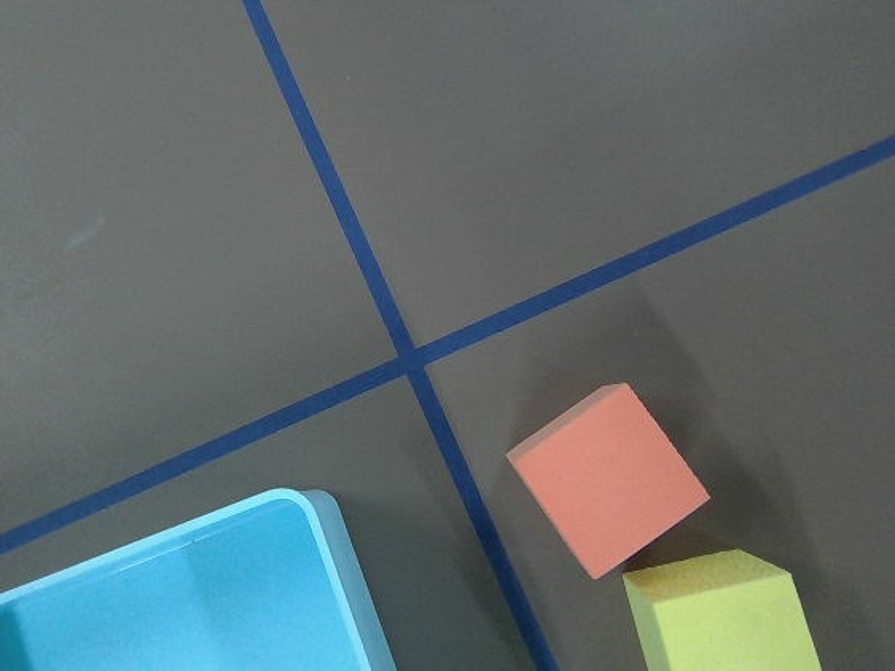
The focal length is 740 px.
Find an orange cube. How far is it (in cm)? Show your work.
Pixel: (602, 470)
Edge pixels: (550, 518), (665, 435)
Apparent size = √((665 − 550)² + (518 − 435)²) = 142 px
Actual size ≈ 6.3 cm
Depth = focal length × actual size / apparent size = 740 × 6.3 / 142 = 32.8 cm
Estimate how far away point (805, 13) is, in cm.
41.2
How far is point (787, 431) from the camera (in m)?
0.381
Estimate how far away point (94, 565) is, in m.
0.299
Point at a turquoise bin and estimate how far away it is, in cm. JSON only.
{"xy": [249, 587], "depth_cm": 38.9}
